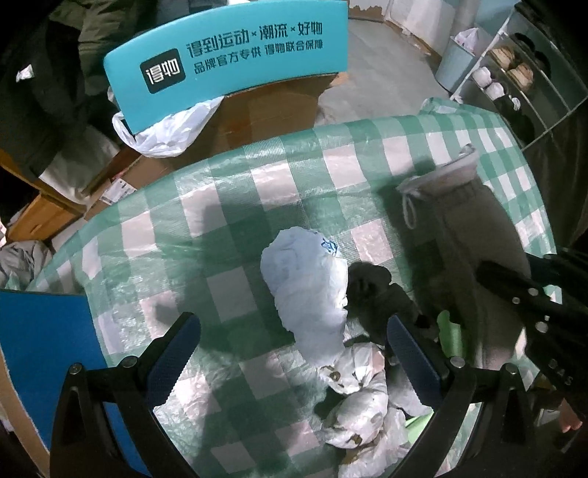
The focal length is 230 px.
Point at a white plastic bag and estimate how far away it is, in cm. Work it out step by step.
Pixel: (303, 266)
Opposite edges: (277, 309), (346, 280)
Size in the image = √((346 − 277)² + (309 − 280)²) = 75 px
Physical size ≈ 4.7 cm
Depth = focal length × physical size ÷ size in the image = 230 × 4.7 ÷ 75 = 14.4 cm
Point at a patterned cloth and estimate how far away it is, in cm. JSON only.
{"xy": [182, 244], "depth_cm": 15.8}
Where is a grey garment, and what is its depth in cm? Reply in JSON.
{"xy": [476, 231], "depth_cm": 10.8}
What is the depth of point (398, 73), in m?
0.722
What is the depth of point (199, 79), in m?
0.213
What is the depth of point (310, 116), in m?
0.430
